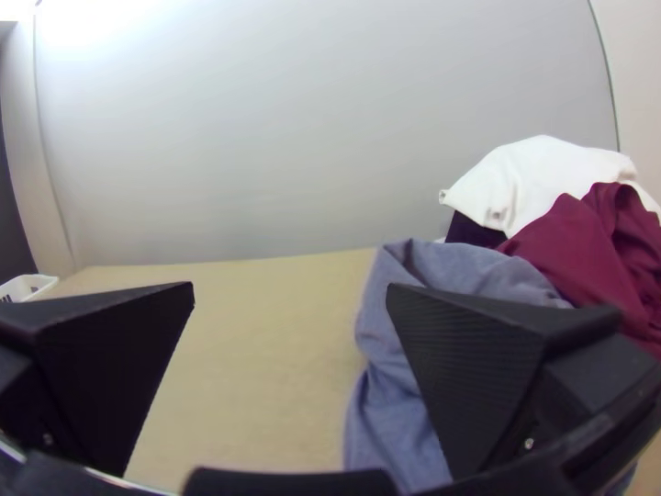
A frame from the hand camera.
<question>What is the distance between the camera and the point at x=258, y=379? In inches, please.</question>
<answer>11.7 in, roughly.</answer>
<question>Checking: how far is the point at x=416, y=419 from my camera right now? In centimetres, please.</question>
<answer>The depth is 20.7 cm.</answer>
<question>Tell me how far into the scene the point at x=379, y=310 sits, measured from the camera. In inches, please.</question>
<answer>10.6 in from the camera.</answer>
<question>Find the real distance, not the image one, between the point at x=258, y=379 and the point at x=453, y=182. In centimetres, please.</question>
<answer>My estimate is 53.1 cm.</answer>
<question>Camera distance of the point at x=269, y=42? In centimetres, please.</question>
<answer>About 57.3 cm.</answer>
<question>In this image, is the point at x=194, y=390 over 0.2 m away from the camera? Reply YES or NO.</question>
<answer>YES</answer>
